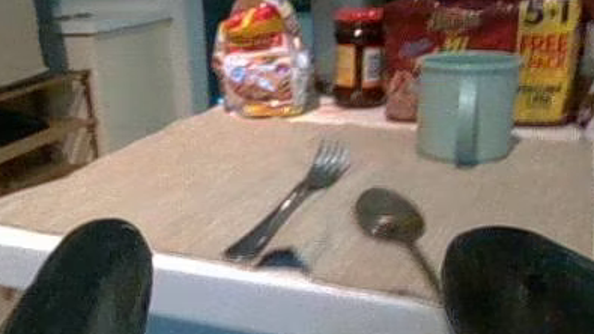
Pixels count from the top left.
To end up at the mug at (469, 88), should the fork at (333, 160) be nudged left or right?
right
Down or up in the picture: which way must the fork at (333, 160) go to end up at the spoon at (390, 215)?
down
For moving the fork at (333, 160) to the mug at (469, 88), state the direction in the image: up or down.
up
Based on the photo, is the mug at (469, 88) narrow enough to grip with fingers that open to 41 mm?
no
Which way should someone move the spoon at (390, 215) so it appears centred left-to-right in the photo, with the camera unchanged?
left
